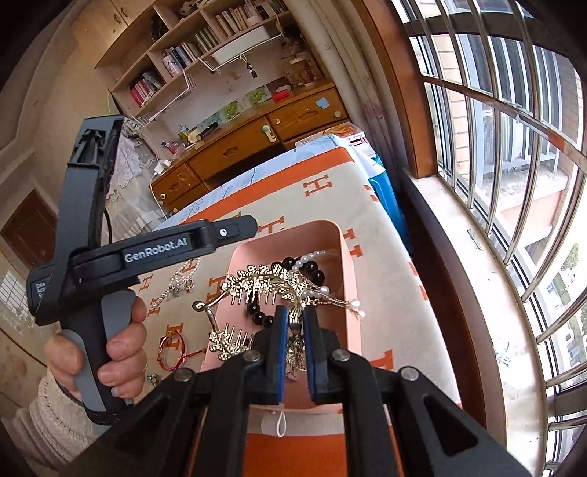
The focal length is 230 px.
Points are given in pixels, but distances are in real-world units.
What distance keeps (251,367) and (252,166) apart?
1166mm

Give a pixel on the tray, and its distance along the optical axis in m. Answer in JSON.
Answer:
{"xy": [341, 238], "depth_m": 0.195}

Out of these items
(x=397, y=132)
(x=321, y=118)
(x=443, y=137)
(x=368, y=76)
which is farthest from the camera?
(x=321, y=118)

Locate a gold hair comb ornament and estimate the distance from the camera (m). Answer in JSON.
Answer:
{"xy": [271, 282], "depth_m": 0.157}

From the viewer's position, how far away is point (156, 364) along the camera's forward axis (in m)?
0.26

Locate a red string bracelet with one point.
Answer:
(170, 352)

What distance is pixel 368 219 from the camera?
25.9 centimetres

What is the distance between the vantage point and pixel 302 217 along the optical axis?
321mm

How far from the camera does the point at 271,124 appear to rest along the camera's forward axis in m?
0.91

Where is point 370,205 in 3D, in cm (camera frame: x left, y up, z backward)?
(-9.8, 6.1, -27.3)

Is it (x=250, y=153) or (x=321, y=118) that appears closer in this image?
(x=321, y=118)

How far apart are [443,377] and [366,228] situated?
0.18 meters

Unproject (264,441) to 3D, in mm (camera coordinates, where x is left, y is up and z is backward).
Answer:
(26, -166, -144)

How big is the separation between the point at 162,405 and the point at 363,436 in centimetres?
6.0

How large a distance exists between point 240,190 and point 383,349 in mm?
441

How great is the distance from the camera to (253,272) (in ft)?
0.53

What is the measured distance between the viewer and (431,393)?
0.168 ft

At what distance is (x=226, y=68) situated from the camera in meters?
1.05

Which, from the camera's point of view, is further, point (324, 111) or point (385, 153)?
point (385, 153)

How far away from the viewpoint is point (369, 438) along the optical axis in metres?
0.04
